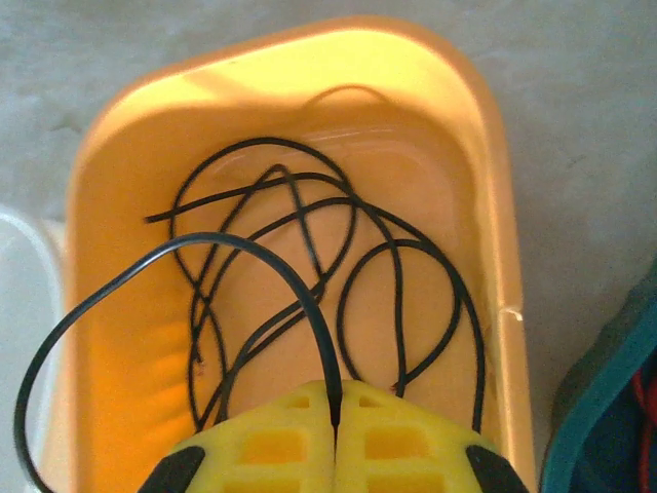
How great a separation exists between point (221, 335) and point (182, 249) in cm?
4.8

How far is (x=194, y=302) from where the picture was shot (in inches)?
8.09

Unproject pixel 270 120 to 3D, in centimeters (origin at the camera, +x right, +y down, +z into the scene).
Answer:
(-2.6, -5.7, 17.7)

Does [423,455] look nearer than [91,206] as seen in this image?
Yes

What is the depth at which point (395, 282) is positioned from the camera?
0.174 meters

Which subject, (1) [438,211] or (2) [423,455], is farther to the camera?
(1) [438,211]

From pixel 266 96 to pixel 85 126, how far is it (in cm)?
16.1

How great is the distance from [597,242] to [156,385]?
198 mm

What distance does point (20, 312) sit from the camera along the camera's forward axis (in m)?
0.262

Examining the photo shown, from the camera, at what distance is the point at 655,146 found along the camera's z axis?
14.7cm

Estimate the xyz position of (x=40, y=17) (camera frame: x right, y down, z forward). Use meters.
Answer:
(-0.196, -0.158, 0.272)

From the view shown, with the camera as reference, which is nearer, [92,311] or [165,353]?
[92,311]

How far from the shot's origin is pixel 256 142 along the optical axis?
191 mm

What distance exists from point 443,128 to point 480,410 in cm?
11.2

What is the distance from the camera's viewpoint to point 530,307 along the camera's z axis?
16.0 centimetres

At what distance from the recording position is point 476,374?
16.1 cm

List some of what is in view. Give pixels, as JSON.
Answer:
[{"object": "red cable", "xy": [646, 394]}]

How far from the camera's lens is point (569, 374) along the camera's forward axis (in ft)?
0.464
